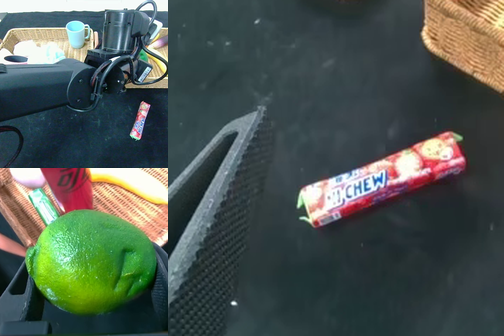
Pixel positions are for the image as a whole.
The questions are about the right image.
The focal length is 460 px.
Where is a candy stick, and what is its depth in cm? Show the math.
Location: (379, 178)
Edges: (305, 209), (462, 149)
Span in the image = sqrt((462 - 305)^2 + (209 - 149)^2) = 168 px
Actual span ≈ 12.8 cm
Depth = focal length * actual span / span in the image = 460 * 12.8 / 168 = 35.0 cm
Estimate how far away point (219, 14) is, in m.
0.47
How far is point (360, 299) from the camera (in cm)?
32.8
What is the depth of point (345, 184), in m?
0.35
